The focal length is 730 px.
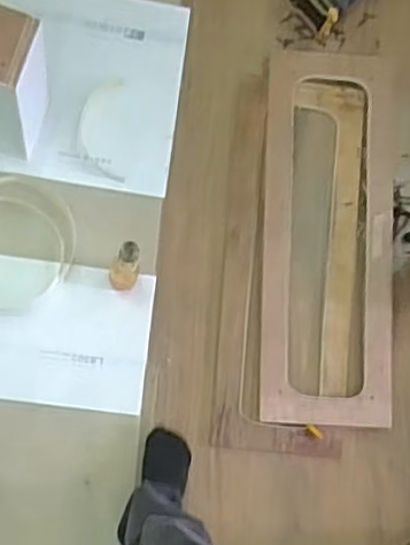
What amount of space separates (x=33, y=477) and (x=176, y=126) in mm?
712

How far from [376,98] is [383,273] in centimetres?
35.7

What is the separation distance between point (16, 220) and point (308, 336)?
22.78 inches

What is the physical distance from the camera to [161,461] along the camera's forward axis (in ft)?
4.136

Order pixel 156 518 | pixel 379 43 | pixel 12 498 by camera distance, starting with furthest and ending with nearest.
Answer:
pixel 379 43
pixel 12 498
pixel 156 518

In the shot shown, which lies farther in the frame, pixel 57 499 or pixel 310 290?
pixel 310 290

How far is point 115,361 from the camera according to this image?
1327 millimetres

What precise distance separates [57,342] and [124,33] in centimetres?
60.8

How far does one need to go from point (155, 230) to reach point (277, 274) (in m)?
0.246

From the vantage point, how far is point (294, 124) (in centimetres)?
148.4

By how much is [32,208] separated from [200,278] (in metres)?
0.332

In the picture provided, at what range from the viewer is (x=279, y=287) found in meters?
1.409

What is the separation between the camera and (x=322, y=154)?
148.3 cm

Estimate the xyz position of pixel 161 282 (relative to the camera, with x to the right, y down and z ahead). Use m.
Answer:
(-0.082, 0.022, 1.372)

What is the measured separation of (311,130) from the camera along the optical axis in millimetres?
1491

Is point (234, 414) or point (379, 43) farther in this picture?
point (379, 43)

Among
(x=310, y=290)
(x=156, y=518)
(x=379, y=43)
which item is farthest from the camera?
(x=379, y=43)

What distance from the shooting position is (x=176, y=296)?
1.372 metres

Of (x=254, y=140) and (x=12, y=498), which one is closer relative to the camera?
(x=12, y=498)

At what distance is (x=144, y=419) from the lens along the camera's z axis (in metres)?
1.305

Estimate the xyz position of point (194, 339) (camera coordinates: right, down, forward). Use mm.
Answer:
(-20, 126, 1361)

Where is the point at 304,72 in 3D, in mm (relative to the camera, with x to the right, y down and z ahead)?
(191, -379, 1505)

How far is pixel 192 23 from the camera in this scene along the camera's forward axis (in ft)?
4.953
